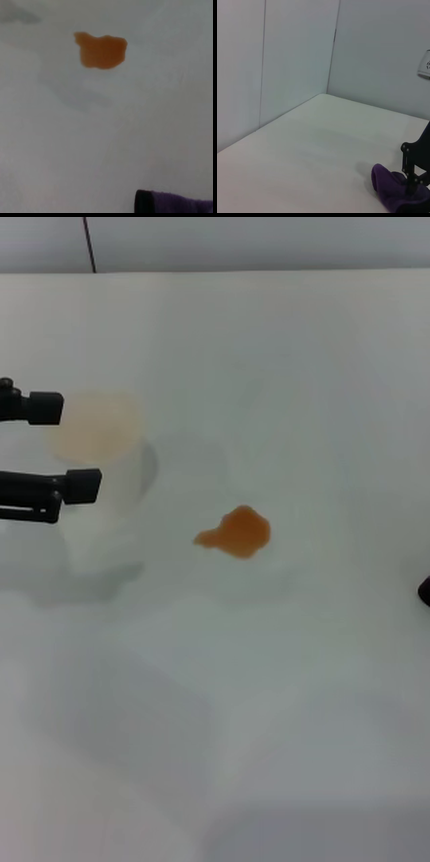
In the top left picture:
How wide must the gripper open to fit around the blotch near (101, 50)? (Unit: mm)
43 mm.
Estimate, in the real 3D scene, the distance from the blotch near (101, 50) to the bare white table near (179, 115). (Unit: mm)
98 mm.
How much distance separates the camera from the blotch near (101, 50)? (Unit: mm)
294 mm.
